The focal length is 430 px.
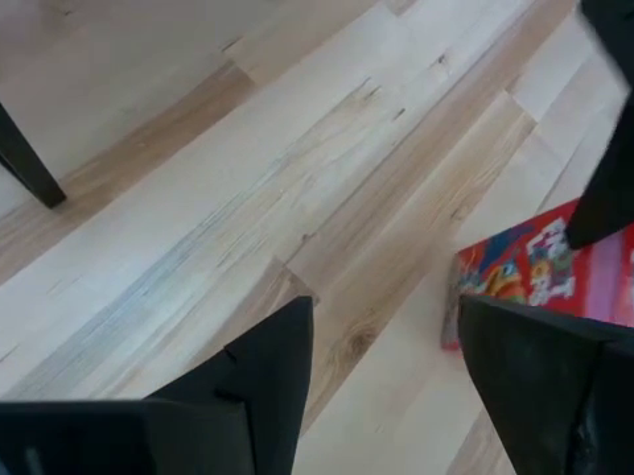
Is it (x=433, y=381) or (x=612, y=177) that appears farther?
(x=433, y=381)

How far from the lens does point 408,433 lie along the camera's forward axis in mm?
264

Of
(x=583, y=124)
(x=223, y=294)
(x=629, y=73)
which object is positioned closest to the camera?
(x=629, y=73)

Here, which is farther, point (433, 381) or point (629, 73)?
point (433, 381)

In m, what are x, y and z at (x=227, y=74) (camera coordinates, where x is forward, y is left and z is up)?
(0.308, 0.063, 0.116)

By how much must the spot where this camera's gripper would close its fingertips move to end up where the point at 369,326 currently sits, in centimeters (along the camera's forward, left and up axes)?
(17.0, -1.7, -3.9)

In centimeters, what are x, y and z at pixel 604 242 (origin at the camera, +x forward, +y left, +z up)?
(18.9, -13.4, -0.2)

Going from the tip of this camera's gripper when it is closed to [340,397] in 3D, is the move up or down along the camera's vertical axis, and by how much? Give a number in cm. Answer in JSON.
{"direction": "down", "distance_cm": 7.8}

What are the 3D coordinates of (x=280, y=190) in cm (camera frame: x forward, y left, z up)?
(29.2, 2.4, 3.2)

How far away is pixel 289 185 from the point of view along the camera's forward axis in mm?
295

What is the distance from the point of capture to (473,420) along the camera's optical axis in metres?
0.278

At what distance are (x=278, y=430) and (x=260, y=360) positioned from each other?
1.3cm

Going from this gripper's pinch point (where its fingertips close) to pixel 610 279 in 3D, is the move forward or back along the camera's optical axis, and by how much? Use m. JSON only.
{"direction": "forward", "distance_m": 0.076}

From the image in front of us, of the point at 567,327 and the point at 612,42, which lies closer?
the point at 567,327

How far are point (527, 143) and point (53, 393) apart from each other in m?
0.388

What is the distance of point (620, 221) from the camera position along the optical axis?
0.172 m

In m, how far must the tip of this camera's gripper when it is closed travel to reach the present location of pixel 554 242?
0.150

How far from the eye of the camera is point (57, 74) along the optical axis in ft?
0.903

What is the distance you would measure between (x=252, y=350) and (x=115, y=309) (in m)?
0.197

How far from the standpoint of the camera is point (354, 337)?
274mm

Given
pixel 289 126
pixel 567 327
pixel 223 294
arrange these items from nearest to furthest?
1. pixel 567 327
2. pixel 223 294
3. pixel 289 126

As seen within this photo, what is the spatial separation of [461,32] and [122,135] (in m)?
0.307

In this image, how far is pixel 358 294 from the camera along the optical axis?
284mm

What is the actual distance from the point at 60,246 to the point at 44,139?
6.7 centimetres

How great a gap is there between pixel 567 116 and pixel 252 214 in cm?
31.8

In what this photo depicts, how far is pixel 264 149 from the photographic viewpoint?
0.298 metres

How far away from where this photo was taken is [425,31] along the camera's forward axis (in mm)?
376
